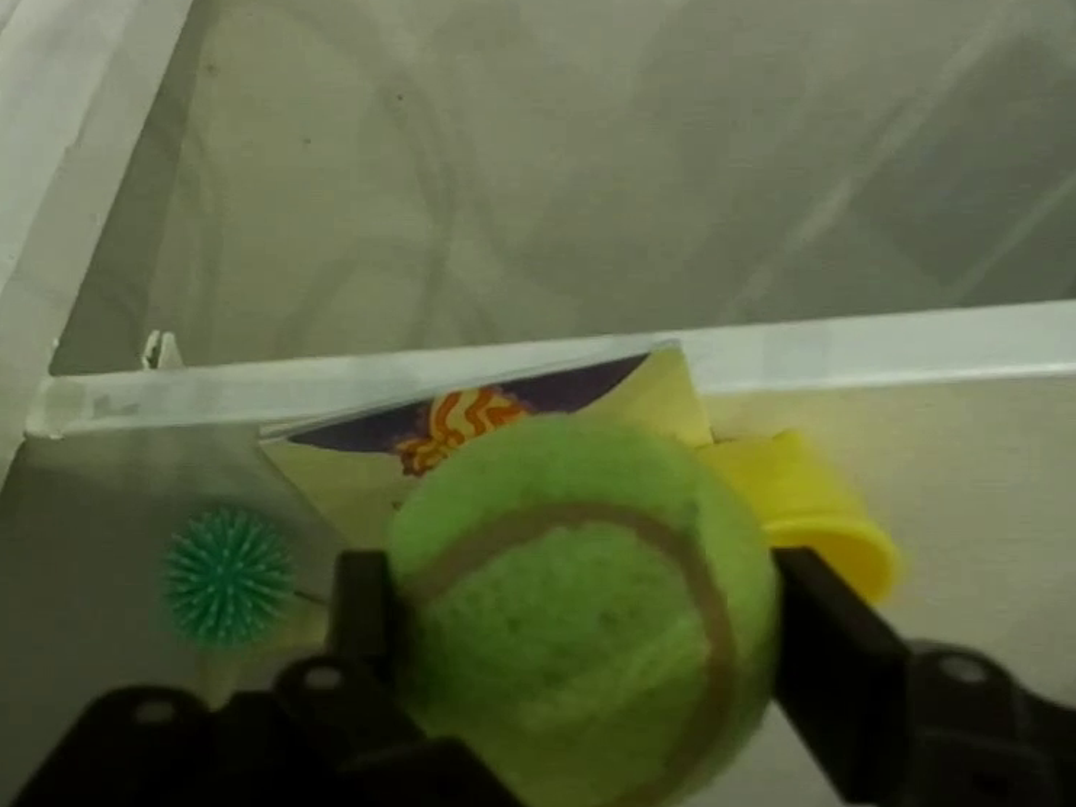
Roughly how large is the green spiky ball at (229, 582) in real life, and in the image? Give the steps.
True size ≈ 3.7 cm
Opposite edges: (229, 508), (229, 646)
Size in the image = 646 − 508 = 138 px
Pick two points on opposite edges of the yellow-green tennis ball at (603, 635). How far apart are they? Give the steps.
True size ≈ 6.1 cm
Opposite edges: (437, 469), (727, 759)
Size in the image = √((727 − 437)² + (759 − 469)²) = 410 px
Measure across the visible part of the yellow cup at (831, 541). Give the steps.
True size ≈ 4.5 cm
Opposite edges: (747, 438), (879, 600)
Size in the image = √((879 − 747)² + (600 − 438)²) = 209 px
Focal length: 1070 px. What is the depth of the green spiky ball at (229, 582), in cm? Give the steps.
Distance = focal length × true size / size in the image = 1070 × 3.7 / 138 = 28.7 cm
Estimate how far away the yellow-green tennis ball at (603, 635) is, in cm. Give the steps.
Distance = focal length × true size / size in the image = 1070 × 6.1 / 410 = 15.9 cm
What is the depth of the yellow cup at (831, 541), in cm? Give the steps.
Distance = focal length × true size / size in the image = 1070 × 4.5 / 209 = 23.0 cm
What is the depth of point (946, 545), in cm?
26.8
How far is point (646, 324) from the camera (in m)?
0.59
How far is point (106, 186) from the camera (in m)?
0.32
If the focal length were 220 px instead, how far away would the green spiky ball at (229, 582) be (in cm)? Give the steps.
Distance = focal length × true size / size in the image = 220 × 3.7 / 138 = 5.9 cm
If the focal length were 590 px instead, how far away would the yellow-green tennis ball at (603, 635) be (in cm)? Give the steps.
Distance = focal length × true size / size in the image = 590 × 6.1 / 410 = 8.8 cm
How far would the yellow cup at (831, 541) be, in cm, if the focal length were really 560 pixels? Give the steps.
Distance = focal length × true size / size in the image = 560 × 4.5 / 209 = 12.1 cm
